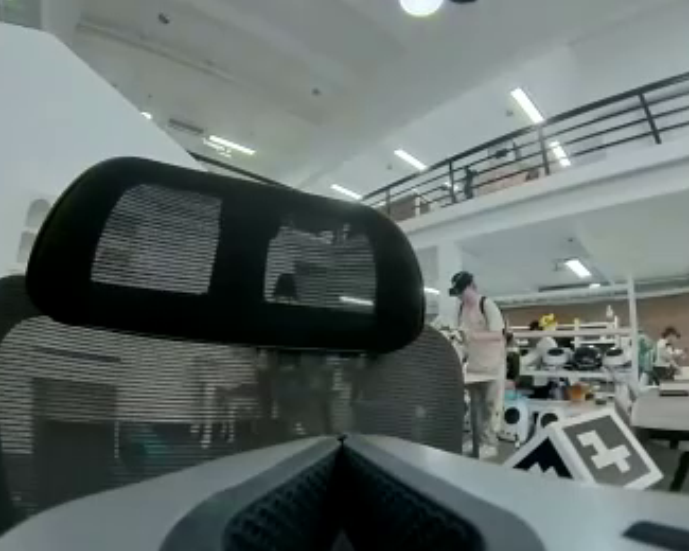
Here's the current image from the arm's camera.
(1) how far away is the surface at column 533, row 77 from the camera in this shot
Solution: 4.29 m.
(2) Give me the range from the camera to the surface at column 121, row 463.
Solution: 0.21 m.
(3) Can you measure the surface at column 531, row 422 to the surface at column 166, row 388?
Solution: 3.56 m.
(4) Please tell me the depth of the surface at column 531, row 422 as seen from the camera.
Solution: 2.80 m.
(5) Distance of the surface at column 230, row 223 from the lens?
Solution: 0.28 m.
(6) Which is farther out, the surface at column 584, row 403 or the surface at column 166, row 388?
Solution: The surface at column 584, row 403.
